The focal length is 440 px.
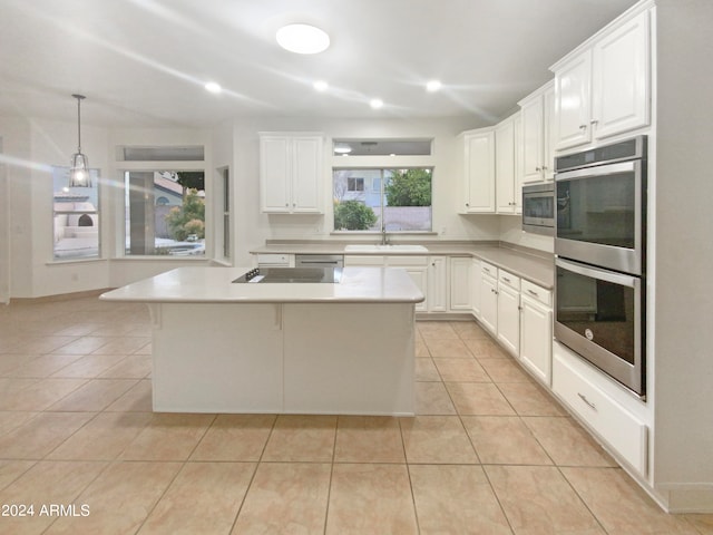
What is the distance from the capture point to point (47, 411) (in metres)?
2.81

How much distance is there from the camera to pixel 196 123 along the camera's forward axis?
600 centimetres

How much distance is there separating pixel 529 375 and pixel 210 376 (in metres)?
2.36

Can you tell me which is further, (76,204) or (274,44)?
(76,204)

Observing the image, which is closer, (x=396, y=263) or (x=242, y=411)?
(x=242, y=411)

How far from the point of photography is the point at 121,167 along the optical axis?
6.60 meters

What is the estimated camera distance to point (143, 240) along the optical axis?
695 cm

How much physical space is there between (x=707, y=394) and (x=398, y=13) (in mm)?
2662

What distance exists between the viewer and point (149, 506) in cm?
190

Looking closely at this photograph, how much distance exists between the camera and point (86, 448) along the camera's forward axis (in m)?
2.38

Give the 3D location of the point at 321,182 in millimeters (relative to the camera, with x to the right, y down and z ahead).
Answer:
(-422, -1025, 5336)

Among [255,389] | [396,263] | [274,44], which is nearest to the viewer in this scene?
[255,389]

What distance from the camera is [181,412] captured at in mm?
2777

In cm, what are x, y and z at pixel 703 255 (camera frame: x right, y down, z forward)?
(143, -5, 183)

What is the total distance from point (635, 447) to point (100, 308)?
20.1 feet

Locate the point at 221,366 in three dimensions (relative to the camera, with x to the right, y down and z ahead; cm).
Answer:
(-84, 61, 276)

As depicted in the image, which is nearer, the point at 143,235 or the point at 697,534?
the point at 697,534

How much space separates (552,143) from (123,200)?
6079mm

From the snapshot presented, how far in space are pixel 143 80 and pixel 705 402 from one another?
4.83m

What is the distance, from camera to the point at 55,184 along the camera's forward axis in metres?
6.21

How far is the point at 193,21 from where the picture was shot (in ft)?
9.80

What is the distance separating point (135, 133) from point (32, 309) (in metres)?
2.77

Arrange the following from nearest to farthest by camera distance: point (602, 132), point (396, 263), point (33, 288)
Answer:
1. point (602, 132)
2. point (396, 263)
3. point (33, 288)
